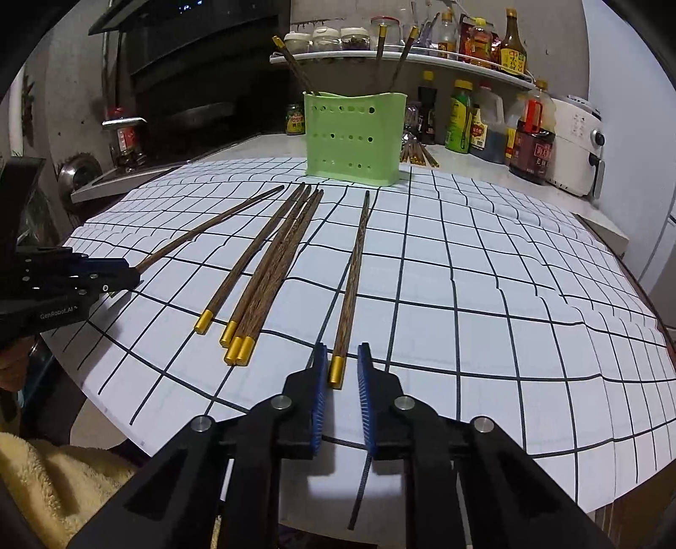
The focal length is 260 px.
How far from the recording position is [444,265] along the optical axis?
0.20m

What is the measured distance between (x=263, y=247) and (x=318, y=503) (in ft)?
0.63

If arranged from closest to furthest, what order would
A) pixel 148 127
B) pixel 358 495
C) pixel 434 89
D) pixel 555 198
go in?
pixel 358 495
pixel 555 198
pixel 434 89
pixel 148 127

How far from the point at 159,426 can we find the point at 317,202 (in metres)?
0.26

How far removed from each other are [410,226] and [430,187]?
0.15 metres

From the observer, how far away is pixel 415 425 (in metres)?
0.06

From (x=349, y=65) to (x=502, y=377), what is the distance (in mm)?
924

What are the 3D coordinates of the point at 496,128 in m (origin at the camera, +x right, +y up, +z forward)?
(0.450, 0.466, 0.548)

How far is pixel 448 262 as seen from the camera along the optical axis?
200 mm

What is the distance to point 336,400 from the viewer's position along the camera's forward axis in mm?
116

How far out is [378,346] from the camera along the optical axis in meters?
0.14

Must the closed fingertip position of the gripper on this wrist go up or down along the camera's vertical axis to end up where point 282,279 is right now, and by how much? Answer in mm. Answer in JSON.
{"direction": "up", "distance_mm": 43}

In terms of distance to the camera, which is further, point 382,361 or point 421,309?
point 421,309

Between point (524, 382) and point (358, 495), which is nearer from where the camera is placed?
point (358, 495)

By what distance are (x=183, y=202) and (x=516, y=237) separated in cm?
43.5

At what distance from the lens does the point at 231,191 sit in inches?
12.81

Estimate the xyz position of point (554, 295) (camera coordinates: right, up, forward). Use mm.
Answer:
(183, -6, 168)

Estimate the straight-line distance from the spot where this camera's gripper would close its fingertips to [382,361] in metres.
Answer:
0.02

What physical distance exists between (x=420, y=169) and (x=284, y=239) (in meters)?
0.34

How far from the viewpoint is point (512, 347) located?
0.439 feet

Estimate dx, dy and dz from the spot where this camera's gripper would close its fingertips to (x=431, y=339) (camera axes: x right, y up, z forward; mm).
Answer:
(51, 7, 14)

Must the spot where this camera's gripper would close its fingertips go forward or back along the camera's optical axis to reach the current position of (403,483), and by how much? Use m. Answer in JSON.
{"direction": "back", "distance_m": 0.045}

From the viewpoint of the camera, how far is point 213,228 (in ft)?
0.80

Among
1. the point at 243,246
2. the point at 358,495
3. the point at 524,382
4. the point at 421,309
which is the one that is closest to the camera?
the point at 358,495

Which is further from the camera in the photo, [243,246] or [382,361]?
[243,246]

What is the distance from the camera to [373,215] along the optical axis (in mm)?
264

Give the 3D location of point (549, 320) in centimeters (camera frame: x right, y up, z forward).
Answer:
(15.3, -2.3, 14.7)
